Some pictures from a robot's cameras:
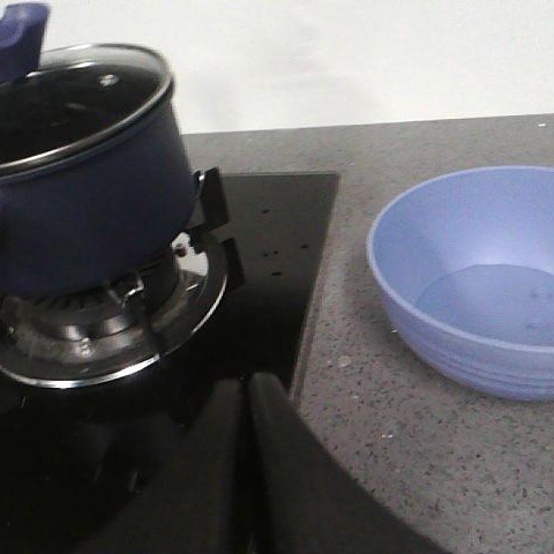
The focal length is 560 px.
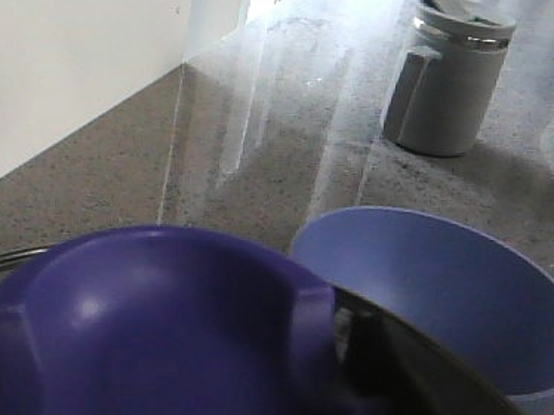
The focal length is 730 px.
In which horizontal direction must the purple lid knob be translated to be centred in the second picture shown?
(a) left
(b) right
b
